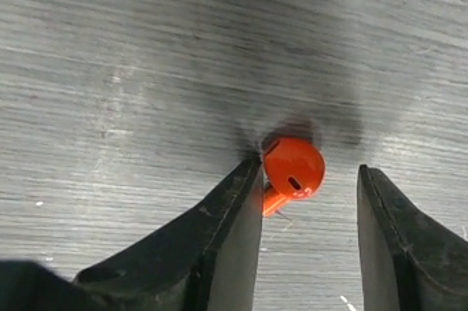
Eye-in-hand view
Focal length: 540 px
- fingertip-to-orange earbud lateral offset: left 0.3 cm
